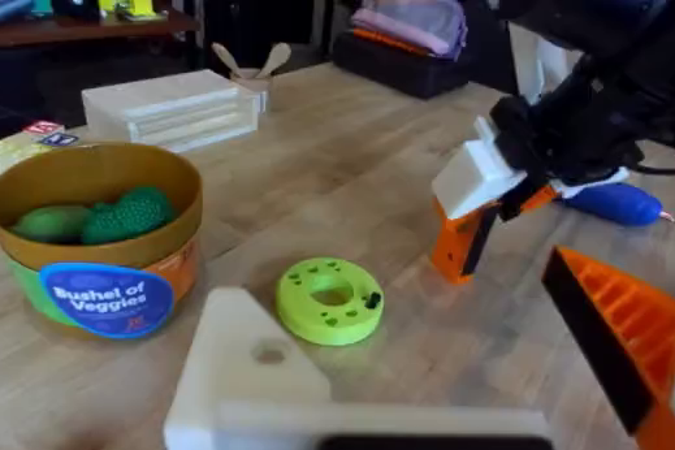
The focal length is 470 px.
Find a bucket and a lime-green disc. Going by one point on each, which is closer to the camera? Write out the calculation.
Bucket: pixel (108, 290), depth ~ 30.2 cm
Lime-green disc: pixel (328, 294), depth ~ 40.5 cm
Comparison: 30.2 < 40.5
Closer to the camera: bucket
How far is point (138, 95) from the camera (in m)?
0.595
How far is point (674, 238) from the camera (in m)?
0.569
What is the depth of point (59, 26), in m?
1.350
